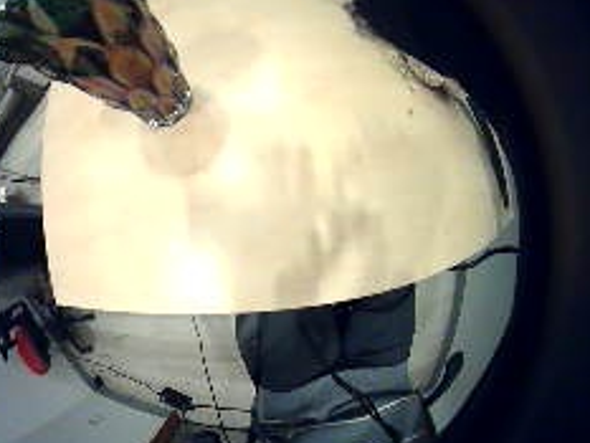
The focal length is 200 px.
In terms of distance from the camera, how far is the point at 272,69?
0.850 feet

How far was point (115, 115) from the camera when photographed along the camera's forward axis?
23.1 centimetres

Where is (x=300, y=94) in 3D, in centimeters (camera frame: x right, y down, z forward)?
(2.3, -17.4, 26.4)

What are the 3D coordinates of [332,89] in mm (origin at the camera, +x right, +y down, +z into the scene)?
(73, -184, 271)

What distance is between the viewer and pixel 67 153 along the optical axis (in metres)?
0.212

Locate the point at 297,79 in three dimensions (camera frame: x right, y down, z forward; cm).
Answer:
(2.5, -20.0, 26.3)

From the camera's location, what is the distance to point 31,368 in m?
0.206

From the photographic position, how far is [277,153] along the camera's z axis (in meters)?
0.262

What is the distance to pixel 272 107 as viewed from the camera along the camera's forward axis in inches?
10.25

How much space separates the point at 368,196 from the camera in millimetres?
279

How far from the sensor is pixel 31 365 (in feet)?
0.697

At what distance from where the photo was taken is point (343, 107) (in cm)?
27.2

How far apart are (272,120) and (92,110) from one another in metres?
0.366
